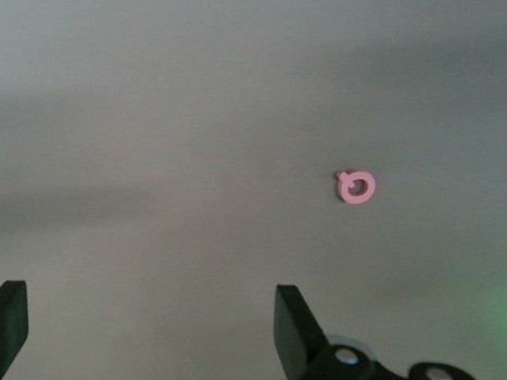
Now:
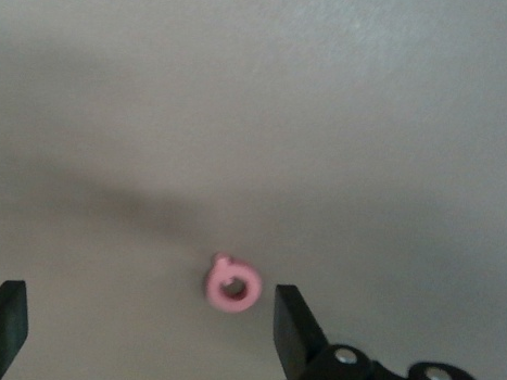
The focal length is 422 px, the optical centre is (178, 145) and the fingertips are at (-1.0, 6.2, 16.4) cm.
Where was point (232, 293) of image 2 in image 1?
[357, 190]
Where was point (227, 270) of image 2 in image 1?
[348, 179]
